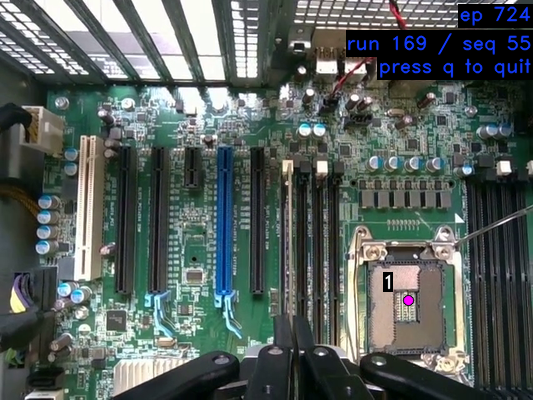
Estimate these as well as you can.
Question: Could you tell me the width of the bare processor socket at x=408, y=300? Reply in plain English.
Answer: A grasp on the bare processor socket at x=408, y=300 requires a jaw opening of about 4.8 cm.

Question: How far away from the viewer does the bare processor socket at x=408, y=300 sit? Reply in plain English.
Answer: From the viewpoint of this photo, the bare processor socket at x=408, y=300 is 21.0 cm away.

